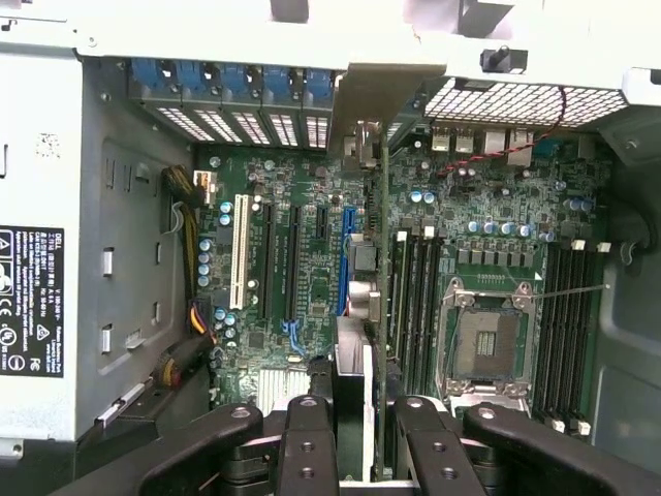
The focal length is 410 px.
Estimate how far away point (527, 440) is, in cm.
9.0
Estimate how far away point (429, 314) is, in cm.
31.9
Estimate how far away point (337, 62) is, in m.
0.163
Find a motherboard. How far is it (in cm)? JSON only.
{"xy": [480, 229], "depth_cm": 31.8}
